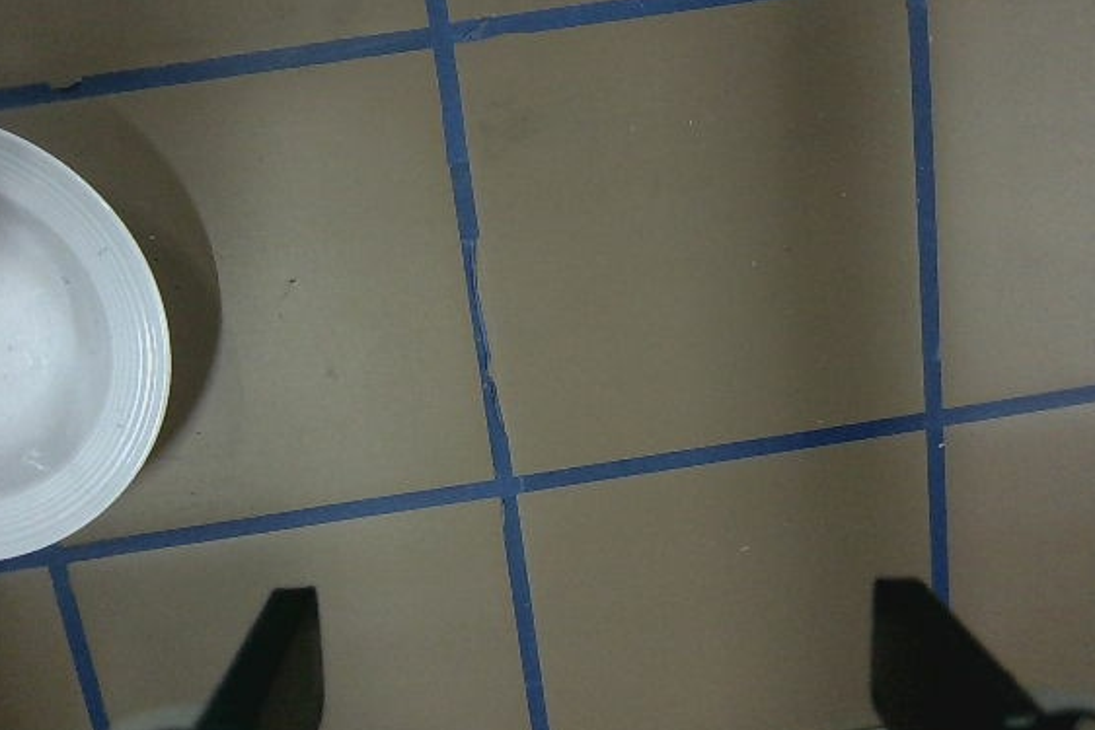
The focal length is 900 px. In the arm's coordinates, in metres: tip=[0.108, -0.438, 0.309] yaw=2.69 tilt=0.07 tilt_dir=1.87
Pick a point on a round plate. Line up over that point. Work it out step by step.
Round plate: pixel (32, 324)
Going straight down, the gripper lands at: (519, 302)
Offset right in the image ≈ -0.244 m
Offset up in the image ≈ -0.002 m
Image right, in the arm's axes = (cos(yaw), sin(yaw)) = (cos(2.69), sin(2.69)) = (-0.900, 0.436)
Image up, in the arm's axes = (-sin(yaw), cos(yaw)) = (-0.436, -0.900)
Move = offset right * image right + offset up * image up = -0.244 * (-0.900, 0.436) + (-0.002) * (-0.436, -0.900) = (0.220, -0.105) m
Goal = tip + move = (0.108, -0.438) + (0.220, -0.105) = (0.328, -0.543) m
Distance to move = sqrt(0.220^2 + (-0.105)^2) = 0.244 m
Lined up before moving (within 0.02 m)? 0.244 >= 0.02, so no
